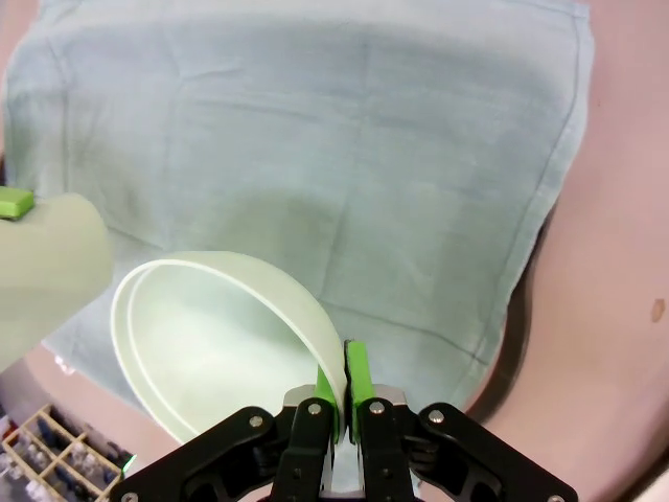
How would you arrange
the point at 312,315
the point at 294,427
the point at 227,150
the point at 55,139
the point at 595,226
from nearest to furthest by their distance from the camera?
the point at 294,427, the point at 312,315, the point at 595,226, the point at 227,150, the point at 55,139

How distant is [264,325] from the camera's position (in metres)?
0.164

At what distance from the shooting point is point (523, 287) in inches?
6.14

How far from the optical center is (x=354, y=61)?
0.159 meters

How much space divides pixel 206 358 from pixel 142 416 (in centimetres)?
23.1

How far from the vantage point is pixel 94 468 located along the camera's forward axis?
2158 mm

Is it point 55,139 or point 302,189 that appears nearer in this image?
point 302,189

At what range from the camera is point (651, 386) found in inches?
6.85

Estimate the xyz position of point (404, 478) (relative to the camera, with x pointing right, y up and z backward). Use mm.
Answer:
(16, -51, -76)

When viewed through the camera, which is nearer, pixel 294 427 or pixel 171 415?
pixel 294 427

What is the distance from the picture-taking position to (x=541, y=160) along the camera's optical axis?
5.62 inches

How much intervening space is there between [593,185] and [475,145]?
65mm

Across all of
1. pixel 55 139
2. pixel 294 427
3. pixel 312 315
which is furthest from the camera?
pixel 55 139

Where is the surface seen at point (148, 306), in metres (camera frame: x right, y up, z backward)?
(-0.085, -0.022, -0.158)

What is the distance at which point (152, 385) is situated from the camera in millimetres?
167

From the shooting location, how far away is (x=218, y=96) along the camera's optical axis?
18.8cm

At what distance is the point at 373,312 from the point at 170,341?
0.106m

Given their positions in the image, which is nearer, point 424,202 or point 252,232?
point 424,202

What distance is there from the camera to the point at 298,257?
0.205 metres

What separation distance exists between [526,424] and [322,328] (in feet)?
0.565

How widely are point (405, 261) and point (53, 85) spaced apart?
0.970ft

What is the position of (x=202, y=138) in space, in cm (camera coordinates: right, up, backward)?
(-7.6, 6.8, -20.0)
